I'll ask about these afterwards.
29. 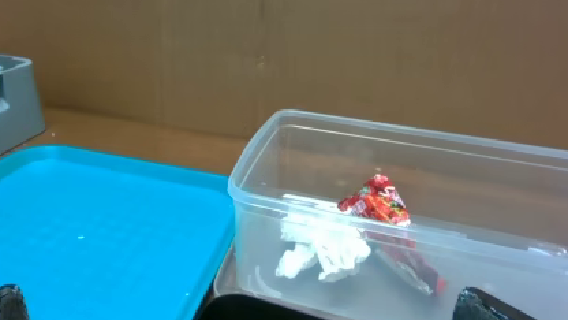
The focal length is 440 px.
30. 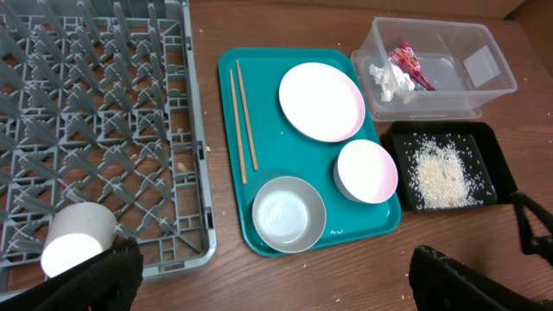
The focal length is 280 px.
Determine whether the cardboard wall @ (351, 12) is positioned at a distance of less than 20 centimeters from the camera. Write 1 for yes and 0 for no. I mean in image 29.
0

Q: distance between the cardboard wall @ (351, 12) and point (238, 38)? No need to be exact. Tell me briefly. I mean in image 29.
Around 15 centimeters, point to point.

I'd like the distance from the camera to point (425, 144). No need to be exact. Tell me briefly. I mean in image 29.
45 centimeters, roughly.

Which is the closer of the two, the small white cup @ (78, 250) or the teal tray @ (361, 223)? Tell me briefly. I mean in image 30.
The small white cup is in front.

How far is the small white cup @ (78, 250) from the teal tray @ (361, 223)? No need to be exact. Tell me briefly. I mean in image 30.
Just about 43 centimeters.

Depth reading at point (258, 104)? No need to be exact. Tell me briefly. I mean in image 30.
Looks like 55 centimeters.

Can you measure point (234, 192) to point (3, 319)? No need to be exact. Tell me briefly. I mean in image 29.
24 centimeters or so.

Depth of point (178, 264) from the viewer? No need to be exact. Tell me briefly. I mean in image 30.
Maybe 33 centimeters.

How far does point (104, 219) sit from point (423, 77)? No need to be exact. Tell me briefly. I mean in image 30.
Roughly 67 centimeters in a straight line.

